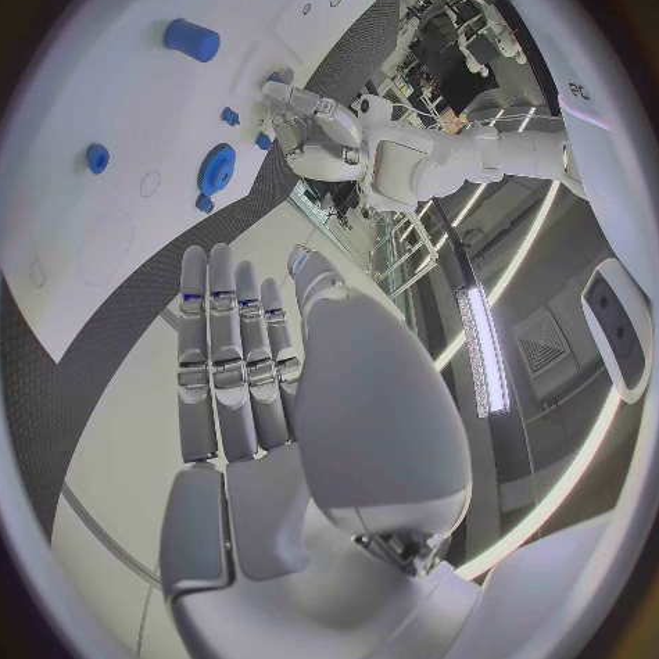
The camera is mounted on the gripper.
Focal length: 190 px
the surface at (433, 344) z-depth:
264 cm
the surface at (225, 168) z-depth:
19 cm
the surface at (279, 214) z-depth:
109 cm
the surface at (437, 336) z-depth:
263 cm
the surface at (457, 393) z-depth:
221 cm
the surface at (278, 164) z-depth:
39 cm
